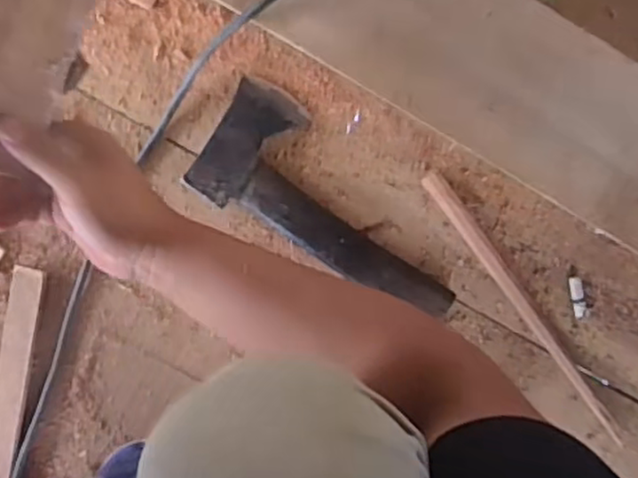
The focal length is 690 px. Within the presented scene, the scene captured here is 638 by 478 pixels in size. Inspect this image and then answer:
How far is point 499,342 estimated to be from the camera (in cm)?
65.5

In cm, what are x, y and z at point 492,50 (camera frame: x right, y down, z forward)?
(13.2, -14.3, 51.9)

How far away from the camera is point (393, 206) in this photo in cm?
63.0

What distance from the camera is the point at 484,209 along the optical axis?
0.624 meters

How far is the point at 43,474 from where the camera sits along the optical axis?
2.247 ft

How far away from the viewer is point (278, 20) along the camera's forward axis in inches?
20.71

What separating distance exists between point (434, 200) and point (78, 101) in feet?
1.103

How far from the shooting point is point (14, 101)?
1.372 ft

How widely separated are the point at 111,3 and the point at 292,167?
0.218m

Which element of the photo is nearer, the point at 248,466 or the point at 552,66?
the point at 248,466

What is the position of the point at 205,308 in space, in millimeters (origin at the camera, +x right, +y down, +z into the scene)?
(-76, 46, 464)

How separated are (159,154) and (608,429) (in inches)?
19.03

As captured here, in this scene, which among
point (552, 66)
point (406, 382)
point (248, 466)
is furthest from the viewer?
point (552, 66)

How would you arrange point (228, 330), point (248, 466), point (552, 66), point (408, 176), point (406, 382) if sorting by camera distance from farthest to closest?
point (408, 176)
point (552, 66)
point (228, 330)
point (406, 382)
point (248, 466)

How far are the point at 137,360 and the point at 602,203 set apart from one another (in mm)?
437

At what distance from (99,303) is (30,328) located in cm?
6.7

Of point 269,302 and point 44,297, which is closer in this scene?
point 269,302

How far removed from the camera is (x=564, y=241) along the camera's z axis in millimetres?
631

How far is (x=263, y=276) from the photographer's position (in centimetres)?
45.4

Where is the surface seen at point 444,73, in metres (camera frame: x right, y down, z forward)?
(0.097, -0.128, 0.528)

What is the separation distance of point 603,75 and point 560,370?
27.4 centimetres

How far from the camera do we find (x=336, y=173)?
626 mm

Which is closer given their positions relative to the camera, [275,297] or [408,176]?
[275,297]
